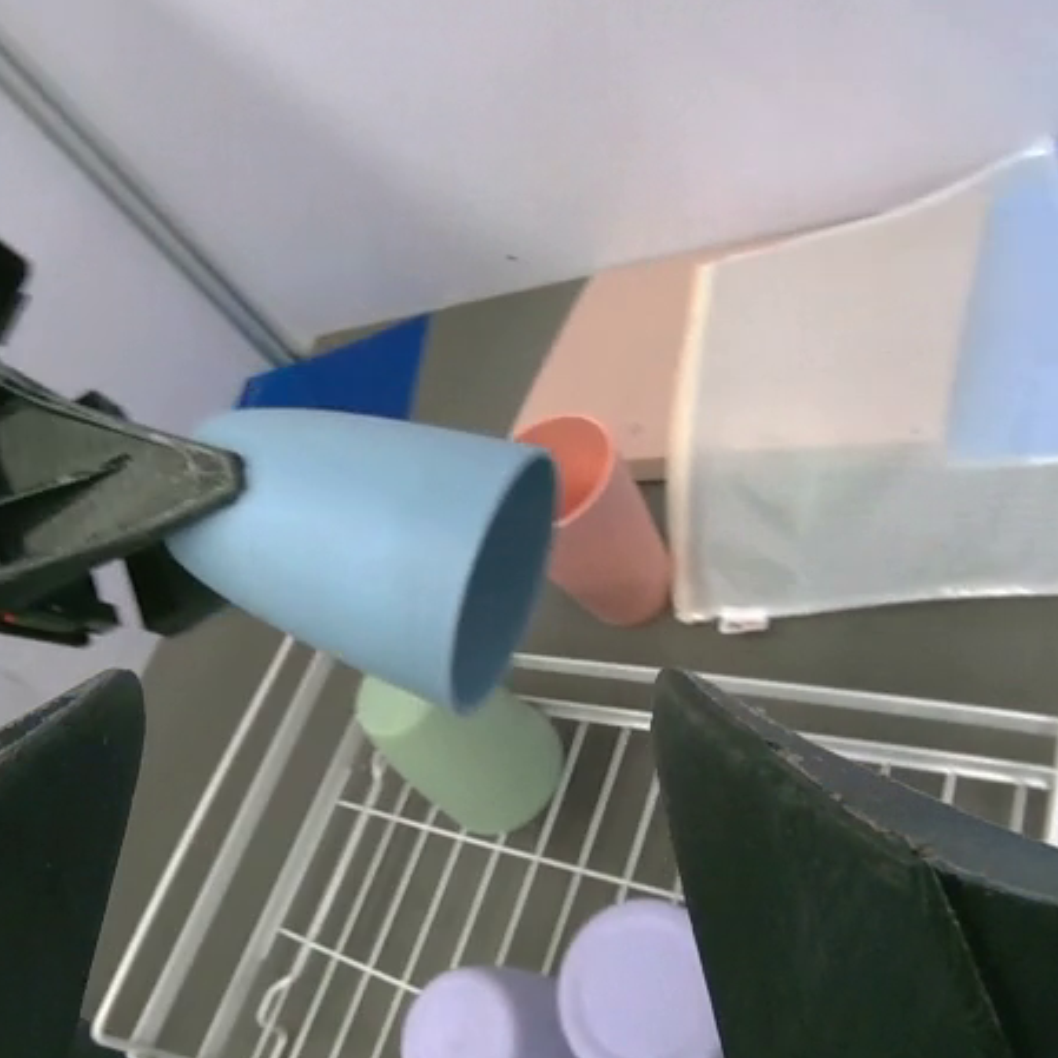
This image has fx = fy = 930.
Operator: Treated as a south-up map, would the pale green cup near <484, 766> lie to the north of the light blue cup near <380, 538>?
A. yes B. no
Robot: A. yes
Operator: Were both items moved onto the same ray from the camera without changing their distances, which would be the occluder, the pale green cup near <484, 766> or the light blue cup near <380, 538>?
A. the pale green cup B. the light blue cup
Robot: B. the light blue cup
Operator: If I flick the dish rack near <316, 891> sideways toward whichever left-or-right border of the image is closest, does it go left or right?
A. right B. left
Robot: B. left
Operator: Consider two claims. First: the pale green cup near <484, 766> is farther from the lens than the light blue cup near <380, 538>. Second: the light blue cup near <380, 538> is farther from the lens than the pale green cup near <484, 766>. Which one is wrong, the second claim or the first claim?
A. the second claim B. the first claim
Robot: A. the second claim
